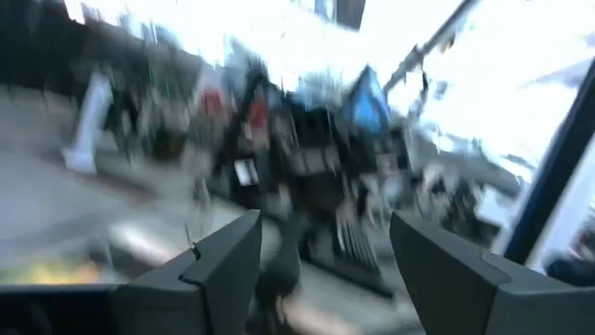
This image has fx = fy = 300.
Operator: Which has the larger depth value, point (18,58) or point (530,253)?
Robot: point (18,58)
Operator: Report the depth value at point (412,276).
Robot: roughly 9.0 centimetres
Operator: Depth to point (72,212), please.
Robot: roughly 227.7 centimetres
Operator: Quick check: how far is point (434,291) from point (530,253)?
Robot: roughly 38.8 centimetres
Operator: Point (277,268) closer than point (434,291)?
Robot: no
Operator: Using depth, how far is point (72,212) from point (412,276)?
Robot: roughly 283.3 centimetres
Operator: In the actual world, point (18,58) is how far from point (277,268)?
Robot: roughly 441.2 centimetres
